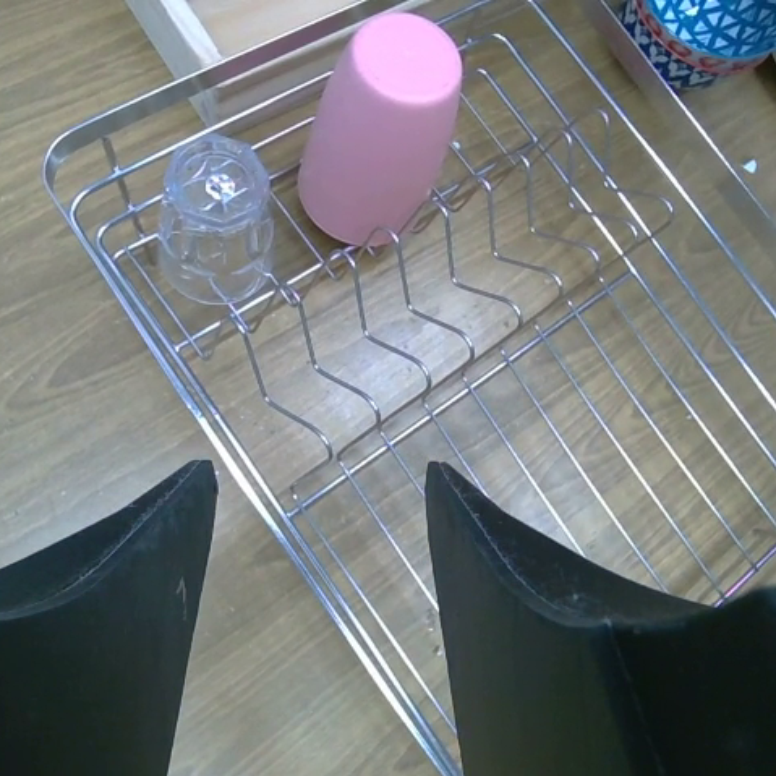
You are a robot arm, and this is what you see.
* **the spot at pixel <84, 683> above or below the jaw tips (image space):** Below
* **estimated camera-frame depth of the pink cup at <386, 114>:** 0.28 m
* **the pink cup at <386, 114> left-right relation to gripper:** Right
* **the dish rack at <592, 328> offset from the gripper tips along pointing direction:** 0.23 m
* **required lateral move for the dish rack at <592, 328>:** Right
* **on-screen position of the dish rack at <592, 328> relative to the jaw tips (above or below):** Above
